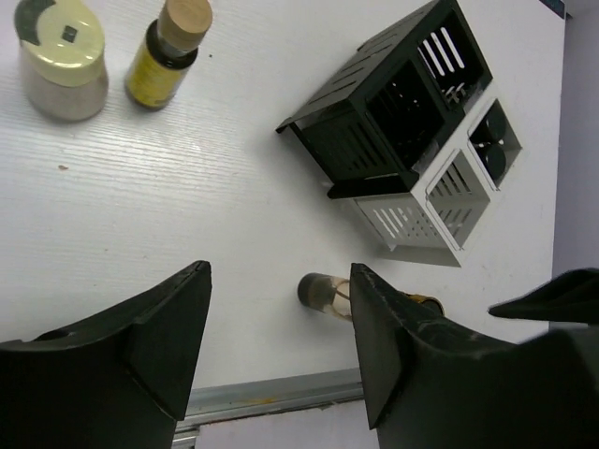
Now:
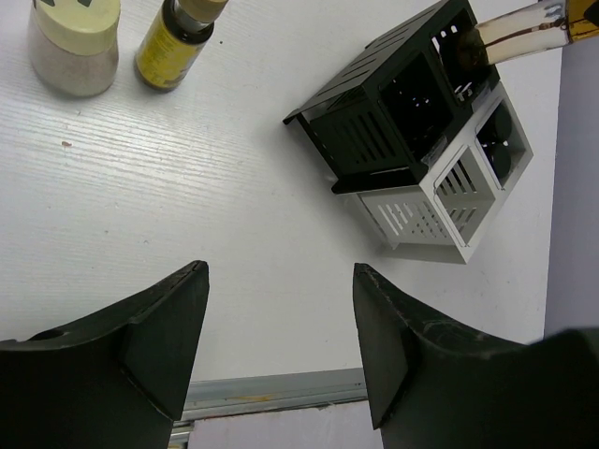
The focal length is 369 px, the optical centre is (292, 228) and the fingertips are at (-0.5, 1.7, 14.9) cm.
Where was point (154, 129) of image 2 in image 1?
[148, 147]
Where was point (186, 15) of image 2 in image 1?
[169, 45]
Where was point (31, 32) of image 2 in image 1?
[22, 64]
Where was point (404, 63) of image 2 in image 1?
[392, 71]
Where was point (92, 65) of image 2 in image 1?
[82, 92]
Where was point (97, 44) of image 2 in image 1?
[85, 75]
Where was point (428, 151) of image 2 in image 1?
[418, 158]
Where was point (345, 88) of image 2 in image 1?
[333, 100]
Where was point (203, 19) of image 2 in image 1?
[184, 47]
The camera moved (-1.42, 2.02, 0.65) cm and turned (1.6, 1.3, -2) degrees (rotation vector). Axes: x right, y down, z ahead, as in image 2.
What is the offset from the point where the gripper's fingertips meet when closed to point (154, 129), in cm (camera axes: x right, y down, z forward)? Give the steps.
In image 1: (148, 147)
Lens distortion: small
Corrected for the turn = (148, 147) rotated by (-1.6, -1.3, 2) degrees = (142, 152)
Shift in y = 152 - 129 = 23 px
Pixels from centre = 152 - 228 = -76 px
Depth = (focal length * move down - pixels from centre * move ahead) / shift = (369 * 2.02 - (-76) * 0.65) / 23 = (745.38 - (-49.4)) / 23 = 794.78 / 23 = 34.6 cm
Right of the camera = (x - centre x) * depth / focal length = (154 - 292) * 34.6 / 369 = -12.9 cm
Down from the camera = (y - centre y) * depth / focal length = (129 - 228) * 34.6 / 369 = -9.3 cm
Offset = (right, down, depth) - fingertips = (-12.9, -9.3, 34.6) - (-0.5, 1.7, 14.9) = (-12.4, -11.0, 19.7) cm
Between the fingers? no
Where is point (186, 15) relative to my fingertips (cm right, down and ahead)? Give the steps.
In image 1: (169, 45)
Lens distortion: small
Corrected for the turn = (169, 45) rotated by (-1.6, -1.3, 2) degrees = (168, 52)
Shift in y = 52 - 15 = 37 px
Pixels from centre = 52 - 228 = -176 px
Depth = (focal length * move down - pixels from centre * move ahead) / shift = (369 * 2.02 - (-176) * 0.65) / 37 = (745.38 - (-114.4)) / 37 = 859.78 / 37 = 23.2 cm
Right of the camera: about -6.7 cm
Down from the camera: about -13.6 cm
Offset = (right, down, depth) - fingertips = (-6.7, -13.6, 23.2) - (-0.5, 1.7, 14.9) = (-6.2, -15.3, 8.3) cm
Between the fingers? no
